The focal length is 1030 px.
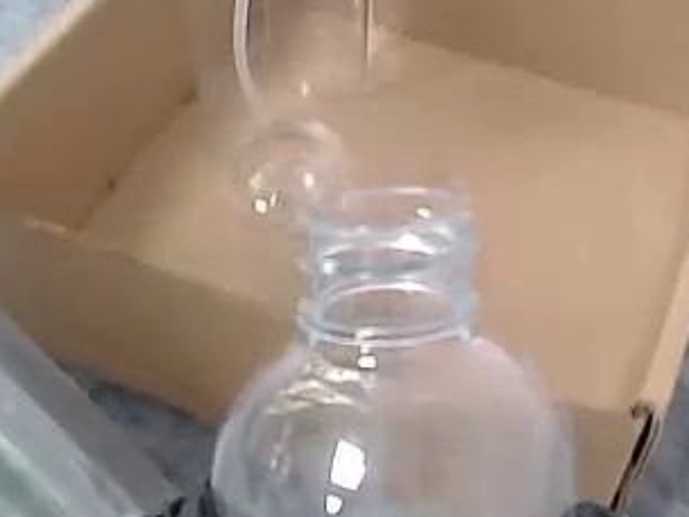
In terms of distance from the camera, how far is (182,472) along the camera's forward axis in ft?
0.724

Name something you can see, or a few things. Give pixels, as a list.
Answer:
- open-necked bottle [386,431]

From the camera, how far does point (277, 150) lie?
292mm

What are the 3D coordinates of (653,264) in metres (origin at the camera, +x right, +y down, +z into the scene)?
(0.081, 0.002, 0.266)

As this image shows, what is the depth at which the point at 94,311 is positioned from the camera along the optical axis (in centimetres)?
22.2

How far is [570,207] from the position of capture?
0.916 feet

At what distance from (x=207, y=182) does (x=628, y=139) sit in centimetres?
12.1

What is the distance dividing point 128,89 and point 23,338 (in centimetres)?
7.4

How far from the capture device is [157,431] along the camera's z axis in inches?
9.01

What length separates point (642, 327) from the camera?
9.93 inches

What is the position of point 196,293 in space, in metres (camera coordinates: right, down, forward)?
(-0.029, 0.007, 0.198)

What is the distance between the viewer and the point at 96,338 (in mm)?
230

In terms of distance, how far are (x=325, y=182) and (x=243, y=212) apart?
0.024m

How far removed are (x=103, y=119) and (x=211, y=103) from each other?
0.141 ft

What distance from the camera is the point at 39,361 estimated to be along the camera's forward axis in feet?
0.781
